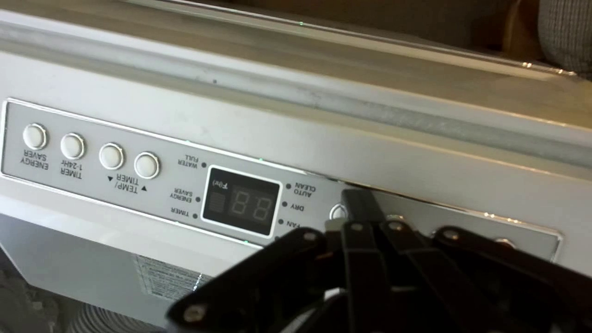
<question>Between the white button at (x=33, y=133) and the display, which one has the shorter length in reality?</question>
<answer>white button</answer>
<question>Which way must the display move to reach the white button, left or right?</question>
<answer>left</answer>
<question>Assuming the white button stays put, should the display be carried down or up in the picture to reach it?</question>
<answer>up</answer>
